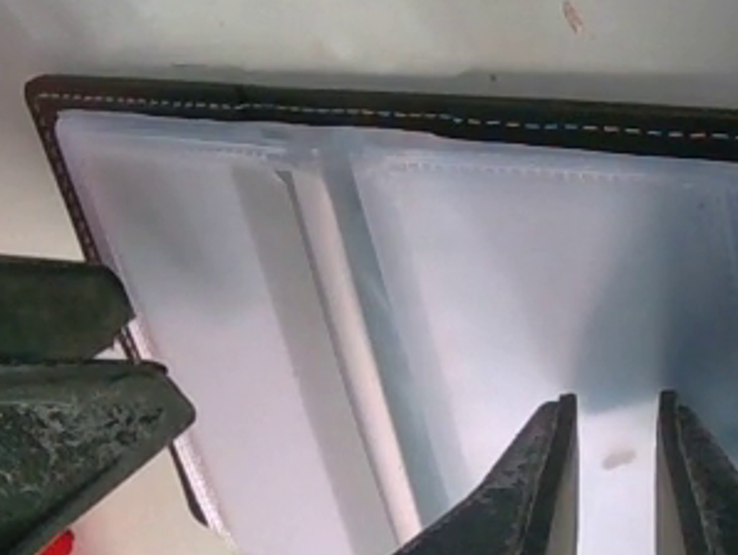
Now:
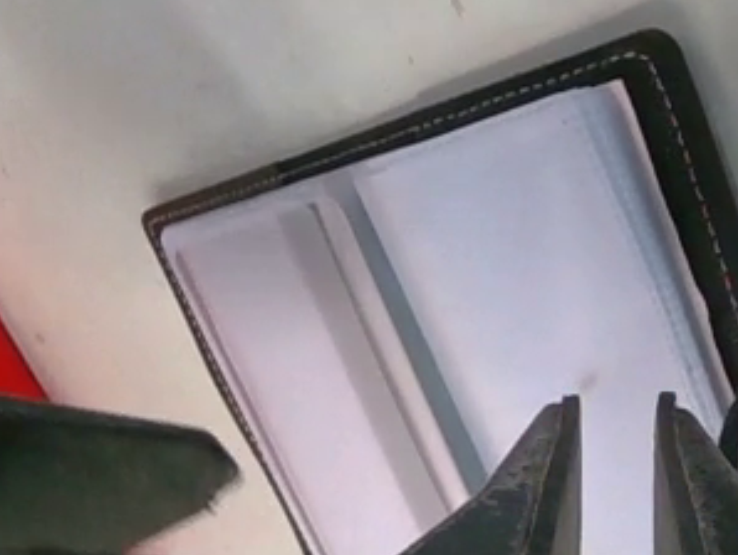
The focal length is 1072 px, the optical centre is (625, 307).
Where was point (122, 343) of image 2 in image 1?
hidden
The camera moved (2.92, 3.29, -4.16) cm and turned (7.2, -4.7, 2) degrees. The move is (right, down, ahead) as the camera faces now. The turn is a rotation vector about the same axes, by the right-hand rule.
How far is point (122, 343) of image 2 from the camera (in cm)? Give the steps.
Match in image 1: hidden, so can't triangulate
Depth by eye ≈ 29.8 cm
